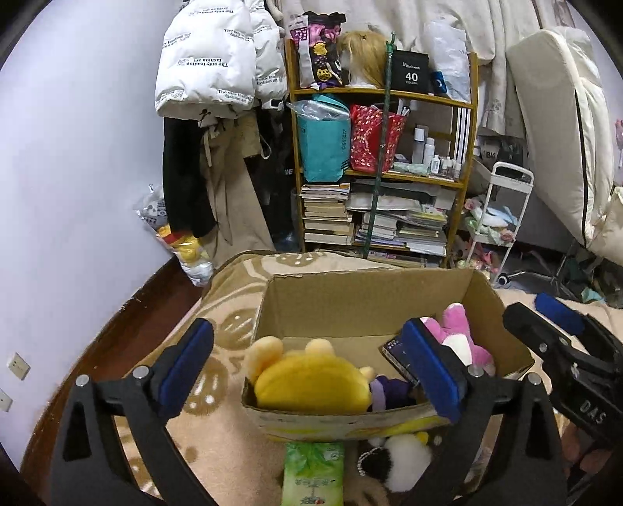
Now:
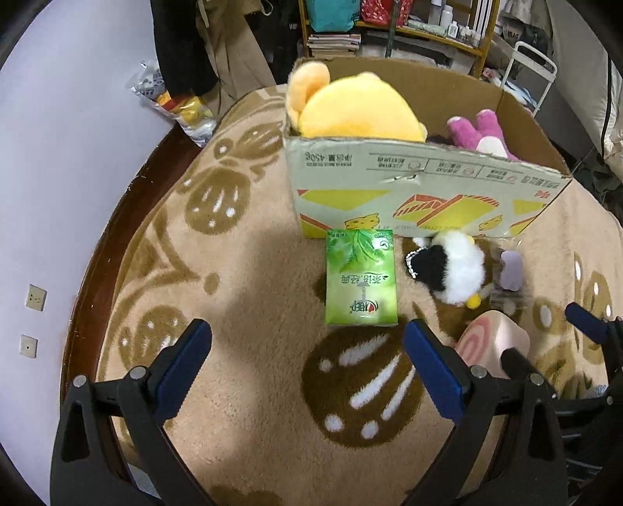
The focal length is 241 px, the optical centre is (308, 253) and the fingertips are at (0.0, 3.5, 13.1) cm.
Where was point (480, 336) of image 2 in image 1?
out of view
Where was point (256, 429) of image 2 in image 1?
out of view
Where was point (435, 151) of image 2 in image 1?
[371, 416]
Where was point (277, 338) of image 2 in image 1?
out of view
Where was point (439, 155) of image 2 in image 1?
[375, 416]
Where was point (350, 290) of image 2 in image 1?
[301, 489]
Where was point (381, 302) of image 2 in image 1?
[328, 498]
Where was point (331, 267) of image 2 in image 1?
[288, 471]
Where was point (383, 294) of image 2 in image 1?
[330, 493]
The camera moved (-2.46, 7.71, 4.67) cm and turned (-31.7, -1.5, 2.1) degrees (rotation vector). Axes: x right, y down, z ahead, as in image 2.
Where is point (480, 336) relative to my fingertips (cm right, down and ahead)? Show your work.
In image 1: out of view, so can't triangulate
Depth: about 14.3 cm
Right of the camera: about 13.4 cm
Down from the camera: about 6.5 cm
From the fingertips = (right, down, depth) - fingertips = (13.4, 6.5, 14.3) - (0.0, 3.5, 13.1) = (13.4, 3.0, 1.2) cm
Between the fingers? no
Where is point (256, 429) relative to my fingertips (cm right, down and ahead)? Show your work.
In image 1: out of view, so can't triangulate
Depth: about 16.1 cm
Right of the camera: about -4.4 cm
Down from the camera: about 15.0 cm
From the fingertips = (right, down, depth) - fingertips = (-4.4, 15.0, 16.1) - (0.0, 3.5, 13.1) = (-4.4, 11.5, 3.0) cm
Between the fingers? no
